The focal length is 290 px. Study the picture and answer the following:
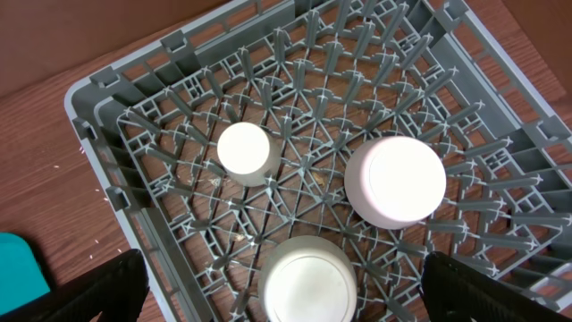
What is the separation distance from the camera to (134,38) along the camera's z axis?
0.46 metres

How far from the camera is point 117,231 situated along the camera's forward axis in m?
0.41

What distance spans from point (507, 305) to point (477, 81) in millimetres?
415

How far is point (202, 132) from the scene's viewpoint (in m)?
0.43

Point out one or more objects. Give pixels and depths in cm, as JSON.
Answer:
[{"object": "rack", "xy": [98, 116], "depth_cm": 38.7}]

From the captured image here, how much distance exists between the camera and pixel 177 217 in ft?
1.33

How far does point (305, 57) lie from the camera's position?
1.454 ft

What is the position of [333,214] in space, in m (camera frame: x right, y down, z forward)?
(0.070, 0.075, 0.403)

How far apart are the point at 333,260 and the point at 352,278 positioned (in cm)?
2.8

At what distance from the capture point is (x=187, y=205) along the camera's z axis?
406mm

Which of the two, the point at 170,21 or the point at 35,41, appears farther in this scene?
the point at 170,21

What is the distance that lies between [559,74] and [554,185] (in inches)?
7.56

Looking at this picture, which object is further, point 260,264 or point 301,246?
point 260,264

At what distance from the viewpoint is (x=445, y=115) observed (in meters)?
0.43

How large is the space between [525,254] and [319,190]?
29.1 cm

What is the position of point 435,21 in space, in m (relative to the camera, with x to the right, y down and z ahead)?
(0.213, -0.194, 0.402)

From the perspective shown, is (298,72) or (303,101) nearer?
(298,72)

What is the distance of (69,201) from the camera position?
421mm
